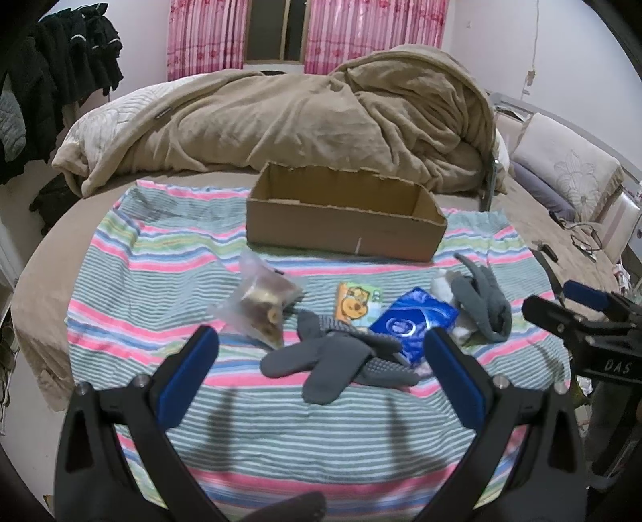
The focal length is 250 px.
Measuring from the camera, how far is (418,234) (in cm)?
28.7

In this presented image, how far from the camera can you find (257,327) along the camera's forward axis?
195 millimetres

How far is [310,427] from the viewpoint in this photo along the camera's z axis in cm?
12.8

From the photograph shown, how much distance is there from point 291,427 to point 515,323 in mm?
289

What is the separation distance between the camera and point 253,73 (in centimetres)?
61.3

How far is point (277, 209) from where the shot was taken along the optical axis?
0.274 metres

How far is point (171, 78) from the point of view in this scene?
183.1 centimetres

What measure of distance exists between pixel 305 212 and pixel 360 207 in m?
0.147

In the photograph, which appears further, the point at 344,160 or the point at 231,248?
the point at 344,160

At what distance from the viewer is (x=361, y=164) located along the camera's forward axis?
529 millimetres

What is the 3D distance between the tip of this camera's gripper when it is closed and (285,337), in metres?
0.101

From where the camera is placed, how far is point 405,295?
0.764 feet

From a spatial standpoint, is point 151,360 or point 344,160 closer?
point 151,360

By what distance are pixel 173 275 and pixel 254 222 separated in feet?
0.410

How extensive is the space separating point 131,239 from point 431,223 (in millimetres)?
416

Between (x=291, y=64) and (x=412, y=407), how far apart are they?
10.113 feet

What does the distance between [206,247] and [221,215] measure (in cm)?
9.9

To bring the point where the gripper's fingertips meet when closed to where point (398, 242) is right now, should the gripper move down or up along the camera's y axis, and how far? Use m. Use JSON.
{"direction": "up", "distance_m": 0.057}

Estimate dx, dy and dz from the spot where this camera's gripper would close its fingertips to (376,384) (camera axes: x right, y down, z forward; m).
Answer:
(0.041, 0.054, 0.026)

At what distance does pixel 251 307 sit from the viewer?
0.195 m

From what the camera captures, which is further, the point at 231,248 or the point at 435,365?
the point at 231,248

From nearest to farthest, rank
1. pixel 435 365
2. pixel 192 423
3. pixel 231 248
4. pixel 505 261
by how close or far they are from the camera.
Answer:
pixel 435 365 < pixel 192 423 < pixel 231 248 < pixel 505 261

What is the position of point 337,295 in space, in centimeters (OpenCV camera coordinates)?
(1.7, 3.4, 23.4)

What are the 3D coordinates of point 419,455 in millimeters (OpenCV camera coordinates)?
(67, 131, 116)

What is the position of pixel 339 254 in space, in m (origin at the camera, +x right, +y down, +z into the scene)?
(0.026, -0.007, 0.319)

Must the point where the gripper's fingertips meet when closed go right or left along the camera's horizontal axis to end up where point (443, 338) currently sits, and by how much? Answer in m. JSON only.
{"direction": "right", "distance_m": 0.055}

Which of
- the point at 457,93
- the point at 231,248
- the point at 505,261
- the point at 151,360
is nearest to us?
the point at 151,360
